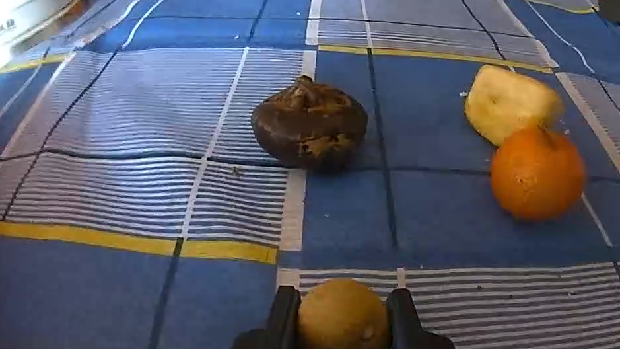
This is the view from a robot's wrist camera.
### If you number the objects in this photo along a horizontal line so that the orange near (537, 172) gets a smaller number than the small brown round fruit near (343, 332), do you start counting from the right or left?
Right.

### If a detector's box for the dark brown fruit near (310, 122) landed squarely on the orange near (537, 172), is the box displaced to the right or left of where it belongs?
Right.

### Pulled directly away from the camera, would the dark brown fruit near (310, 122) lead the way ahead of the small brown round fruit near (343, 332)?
Yes.

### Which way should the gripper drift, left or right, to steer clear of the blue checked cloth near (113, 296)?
Right.

